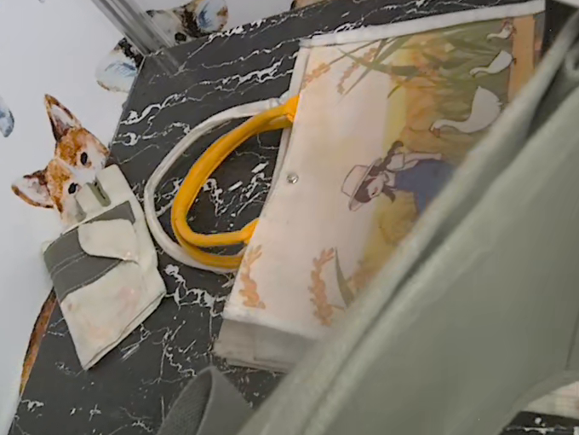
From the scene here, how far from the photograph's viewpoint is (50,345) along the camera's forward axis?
0.679 m

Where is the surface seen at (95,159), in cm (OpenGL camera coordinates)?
(-28.7, 8.0, -82.7)

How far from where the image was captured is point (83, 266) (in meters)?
0.674

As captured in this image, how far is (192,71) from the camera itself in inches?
31.72

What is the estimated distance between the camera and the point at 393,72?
55.7 cm

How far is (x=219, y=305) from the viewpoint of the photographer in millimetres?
587

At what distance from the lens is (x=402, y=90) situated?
543 millimetres

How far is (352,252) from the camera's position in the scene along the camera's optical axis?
1.620 feet

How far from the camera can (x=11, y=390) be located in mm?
688

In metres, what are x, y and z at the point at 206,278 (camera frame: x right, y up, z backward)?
(-0.091, -0.061, -0.613)

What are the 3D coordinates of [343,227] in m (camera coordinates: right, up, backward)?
(0.046, -0.008, -0.508)

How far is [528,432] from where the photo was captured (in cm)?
40.7
